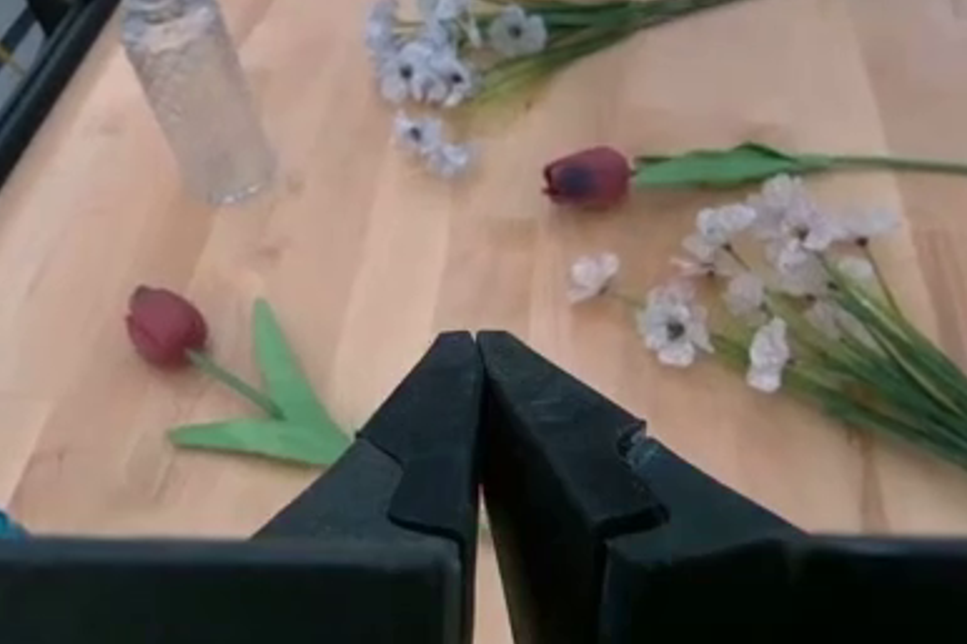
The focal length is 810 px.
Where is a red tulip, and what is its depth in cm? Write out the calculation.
Pixel: (587, 179)
Edge pixels: (544, 177), (630, 177)
Size in the image = 630 - 544 = 86 px
Physical size ≈ 4.4 cm
Depth = focal length * physical size / size in the image = 810 * 4.4 / 86 = 41.4 cm
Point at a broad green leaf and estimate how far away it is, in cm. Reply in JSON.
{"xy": [710, 169], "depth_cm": 42.9}
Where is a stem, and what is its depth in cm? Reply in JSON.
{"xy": [204, 362], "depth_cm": 41.0}
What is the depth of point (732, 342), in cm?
37.5
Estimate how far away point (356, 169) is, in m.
0.492
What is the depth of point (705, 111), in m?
0.483
